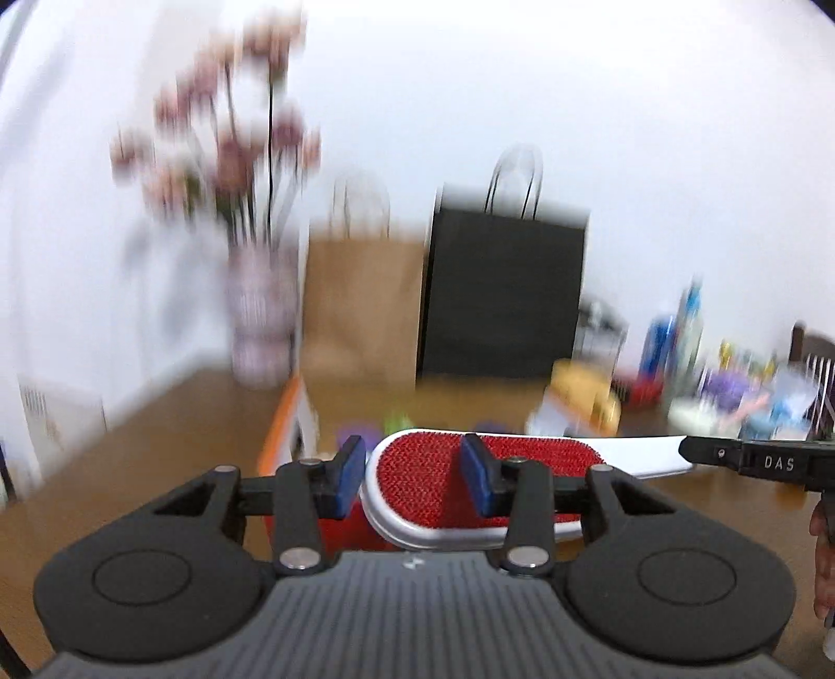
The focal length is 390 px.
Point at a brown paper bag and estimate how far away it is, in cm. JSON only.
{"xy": [364, 279], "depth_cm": 64.7}
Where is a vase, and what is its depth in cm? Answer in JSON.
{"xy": [262, 277], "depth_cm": 57.7}
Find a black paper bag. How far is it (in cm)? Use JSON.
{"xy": [502, 281], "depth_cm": 60.8}
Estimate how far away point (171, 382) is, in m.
0.57
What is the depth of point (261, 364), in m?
0.63
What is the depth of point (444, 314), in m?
0.62
